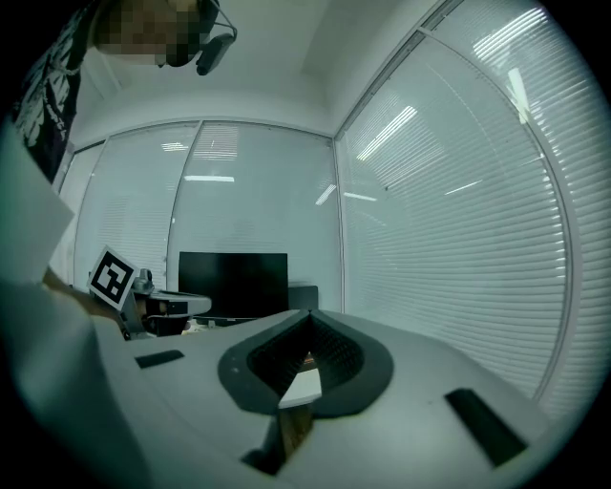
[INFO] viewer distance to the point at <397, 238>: 64 cm
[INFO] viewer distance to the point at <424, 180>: 49 cm
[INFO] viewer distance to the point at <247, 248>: 92 cm
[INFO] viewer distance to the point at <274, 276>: 77 cm
